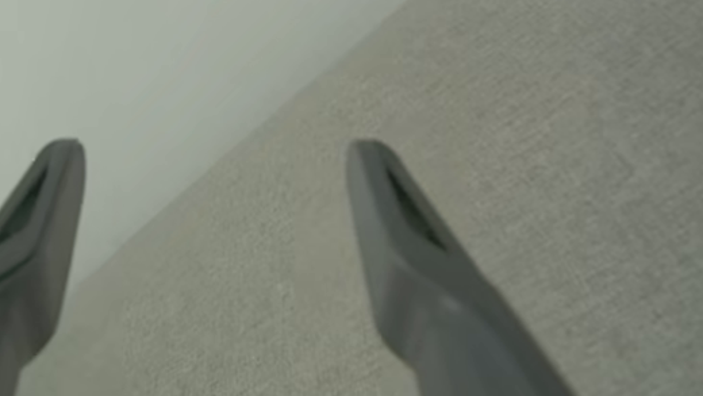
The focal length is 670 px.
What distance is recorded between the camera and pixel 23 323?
3.10 inches

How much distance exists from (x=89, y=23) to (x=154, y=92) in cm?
9.7

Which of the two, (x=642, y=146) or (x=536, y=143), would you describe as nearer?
(x=642, y=146)

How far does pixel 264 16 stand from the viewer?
610 mm

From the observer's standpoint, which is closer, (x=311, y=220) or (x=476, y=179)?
(x=476, y=179)

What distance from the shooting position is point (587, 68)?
0.928ft

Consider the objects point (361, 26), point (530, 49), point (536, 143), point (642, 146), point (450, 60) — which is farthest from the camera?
point (361, 26)

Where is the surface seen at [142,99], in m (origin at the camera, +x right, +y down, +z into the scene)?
(-0.212, -0.100, 0.650)

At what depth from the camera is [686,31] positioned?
261 millimetres

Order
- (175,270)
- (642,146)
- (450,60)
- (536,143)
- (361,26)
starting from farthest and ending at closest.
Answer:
(361,26), (175,270), (450,60), (536,143), (642,146)

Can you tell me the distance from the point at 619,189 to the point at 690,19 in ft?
0.243

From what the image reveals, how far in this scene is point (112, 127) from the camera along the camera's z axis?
0.668m

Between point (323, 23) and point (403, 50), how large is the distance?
0.811 feet

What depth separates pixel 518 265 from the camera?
25.3 cm

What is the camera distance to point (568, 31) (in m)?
0.303

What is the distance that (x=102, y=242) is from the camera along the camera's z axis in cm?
76.9

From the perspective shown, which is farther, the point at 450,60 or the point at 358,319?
the point at 450,60

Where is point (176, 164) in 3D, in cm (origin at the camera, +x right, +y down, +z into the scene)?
(-19.0, -3.6, 70.7)

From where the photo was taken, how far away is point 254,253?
1.223 ft

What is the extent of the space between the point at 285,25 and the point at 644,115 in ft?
1.380

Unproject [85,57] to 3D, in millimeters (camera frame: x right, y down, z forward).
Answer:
(-261, -138, 613)

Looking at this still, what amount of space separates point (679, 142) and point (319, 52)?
1.442ft

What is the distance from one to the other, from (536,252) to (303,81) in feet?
1.449
